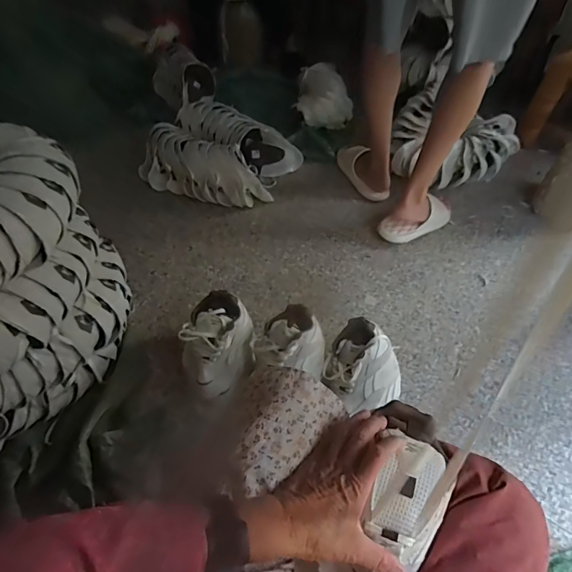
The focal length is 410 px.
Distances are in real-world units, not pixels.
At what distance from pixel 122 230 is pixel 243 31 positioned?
43.64 inches

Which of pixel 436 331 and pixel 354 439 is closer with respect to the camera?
pixel 354 439

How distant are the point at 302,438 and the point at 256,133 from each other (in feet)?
3.98

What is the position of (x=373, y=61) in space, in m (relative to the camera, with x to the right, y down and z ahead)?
(0.233, -0.599, 1.088)

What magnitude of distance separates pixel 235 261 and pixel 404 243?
52.2cm

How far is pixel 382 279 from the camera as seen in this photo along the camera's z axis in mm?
1171

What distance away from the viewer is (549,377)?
101.0cm

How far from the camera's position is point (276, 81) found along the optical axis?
5.795 feet

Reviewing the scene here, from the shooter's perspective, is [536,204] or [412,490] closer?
[412,490]

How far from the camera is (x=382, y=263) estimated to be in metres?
1.21

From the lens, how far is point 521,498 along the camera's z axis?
44.1 centimetres

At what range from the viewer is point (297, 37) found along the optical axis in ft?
6.60

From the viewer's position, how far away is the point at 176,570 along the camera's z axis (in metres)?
0.32

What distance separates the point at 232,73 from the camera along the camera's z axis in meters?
1.85

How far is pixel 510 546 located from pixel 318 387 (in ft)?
0.82

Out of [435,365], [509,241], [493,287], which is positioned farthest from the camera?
[509,241]

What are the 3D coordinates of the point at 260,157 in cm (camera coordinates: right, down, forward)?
(-9.0, -45.1, 143.4)

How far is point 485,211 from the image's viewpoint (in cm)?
140.3

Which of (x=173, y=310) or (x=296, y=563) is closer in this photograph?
(x=296, y=563)

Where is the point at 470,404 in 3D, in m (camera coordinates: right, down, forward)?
(0.430, 0.275, 0.949)

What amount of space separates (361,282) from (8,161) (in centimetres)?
85.3

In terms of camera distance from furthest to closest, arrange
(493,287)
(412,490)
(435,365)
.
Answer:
(493,287) → (435,365) → (412,490)

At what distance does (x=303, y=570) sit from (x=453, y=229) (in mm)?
1152
